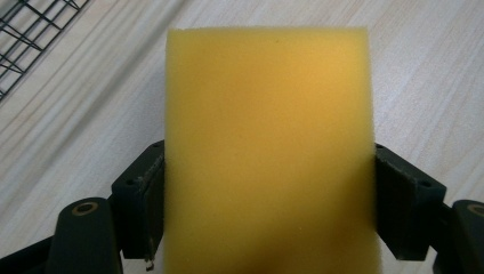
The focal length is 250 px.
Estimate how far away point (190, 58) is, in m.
0.077
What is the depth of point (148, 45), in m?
0.119
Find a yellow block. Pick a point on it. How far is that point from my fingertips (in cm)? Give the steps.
Where the fingertips would meet: at (263, 153), depth ≈ 11.4 cm
Yellow block: at (269, 196), depth ≈ 7.5 cm
Forward = object depth - fingertip depth = 7.5 - 11.4 = -3.9 cm
Right of the fingertips ≈ -0.1 cm
Down from the fingertips ≈ 1.1 cm
Total distance = √(forward² + right² + down²) = √((-3.9)² + (-0.1)² + 1.1²) = 4.1 cm
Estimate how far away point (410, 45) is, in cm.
12.3
